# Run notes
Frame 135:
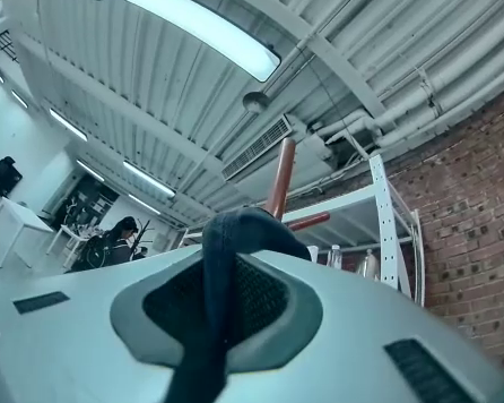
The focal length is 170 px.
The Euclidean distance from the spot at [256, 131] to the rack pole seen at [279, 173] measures 1.62 meters.
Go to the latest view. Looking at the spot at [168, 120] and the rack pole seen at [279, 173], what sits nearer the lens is the rack pole seen at [279, 173].
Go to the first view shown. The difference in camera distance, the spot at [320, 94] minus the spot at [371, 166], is 0.59 meters.
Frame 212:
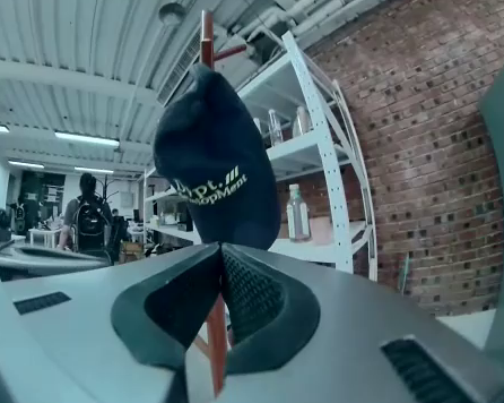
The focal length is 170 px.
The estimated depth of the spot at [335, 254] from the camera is 0.56 meters.
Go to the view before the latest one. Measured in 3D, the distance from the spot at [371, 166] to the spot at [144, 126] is 2.47 meters.
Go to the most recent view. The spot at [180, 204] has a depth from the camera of 2.93 meters.
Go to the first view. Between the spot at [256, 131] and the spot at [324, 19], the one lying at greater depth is the spot at [256, 131].
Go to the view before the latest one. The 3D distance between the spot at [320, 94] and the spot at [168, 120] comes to 1.86 meters.
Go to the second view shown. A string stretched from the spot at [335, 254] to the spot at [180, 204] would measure 2.83 meters.
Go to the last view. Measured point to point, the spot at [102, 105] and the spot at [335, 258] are 3.31 meters apart.
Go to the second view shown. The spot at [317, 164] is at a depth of 1.09 meters.
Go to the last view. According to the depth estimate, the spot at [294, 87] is 0.85 meters from the camera.
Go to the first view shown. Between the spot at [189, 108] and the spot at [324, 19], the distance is 1.60 meters.
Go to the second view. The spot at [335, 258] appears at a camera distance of 0.56 meters.
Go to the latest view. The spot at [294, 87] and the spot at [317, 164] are 0.51 meters apart.
